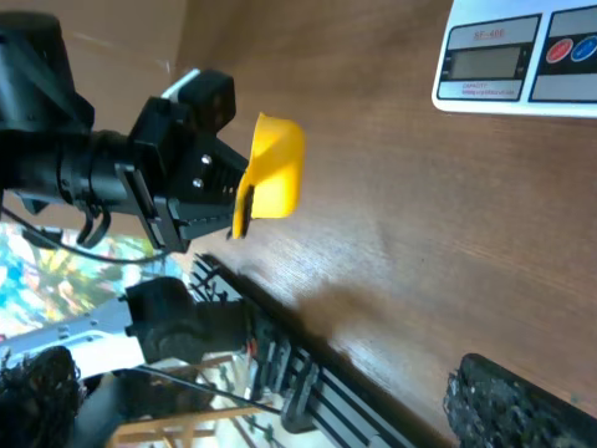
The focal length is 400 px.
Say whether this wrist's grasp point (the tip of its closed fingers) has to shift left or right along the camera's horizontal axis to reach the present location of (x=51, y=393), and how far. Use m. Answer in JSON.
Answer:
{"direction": "left", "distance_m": 0.045}

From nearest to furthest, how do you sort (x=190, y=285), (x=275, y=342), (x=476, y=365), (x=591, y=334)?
(x=476, y=365), (x=591, y=334), (x=275, y=342), (x=190, y=285)

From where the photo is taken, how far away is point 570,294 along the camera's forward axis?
267 mm

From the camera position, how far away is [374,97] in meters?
0.413

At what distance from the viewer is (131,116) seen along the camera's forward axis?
89.1 centimetres

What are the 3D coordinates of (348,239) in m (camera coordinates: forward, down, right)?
(0.423, 0.016, 0.051)

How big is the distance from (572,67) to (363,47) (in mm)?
219

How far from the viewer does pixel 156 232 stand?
28.3cm

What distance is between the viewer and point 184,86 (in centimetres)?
30.7

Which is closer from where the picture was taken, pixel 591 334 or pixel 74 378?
pixel 74 378

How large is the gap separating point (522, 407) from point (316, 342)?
38.6 centimetres

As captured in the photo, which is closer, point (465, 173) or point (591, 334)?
point (591, 334)

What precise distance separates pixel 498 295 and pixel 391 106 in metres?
0.198

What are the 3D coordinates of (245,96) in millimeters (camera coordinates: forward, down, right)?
(628, -200, -84)

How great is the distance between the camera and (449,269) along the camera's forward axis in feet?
1.092

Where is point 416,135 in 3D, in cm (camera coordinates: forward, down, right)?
(37.0, -8.0, 10.4)

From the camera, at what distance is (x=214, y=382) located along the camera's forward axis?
1.707ft

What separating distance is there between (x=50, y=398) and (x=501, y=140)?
32.2 centimetres

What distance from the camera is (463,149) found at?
333mm

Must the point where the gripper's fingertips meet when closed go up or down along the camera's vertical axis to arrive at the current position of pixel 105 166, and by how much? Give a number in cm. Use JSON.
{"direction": "up", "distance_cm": 7.3}

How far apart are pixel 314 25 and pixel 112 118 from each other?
1.866ft

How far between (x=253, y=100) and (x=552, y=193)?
17.18 inches

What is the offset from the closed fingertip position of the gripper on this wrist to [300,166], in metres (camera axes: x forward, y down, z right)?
(0.146, -0.069, 0.008)

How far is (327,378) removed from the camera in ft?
1.313

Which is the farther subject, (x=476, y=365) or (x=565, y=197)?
(x=565, y=197)

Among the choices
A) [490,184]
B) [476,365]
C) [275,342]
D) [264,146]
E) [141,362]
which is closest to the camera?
[476,365]

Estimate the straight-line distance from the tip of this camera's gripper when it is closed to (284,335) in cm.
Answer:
36.4
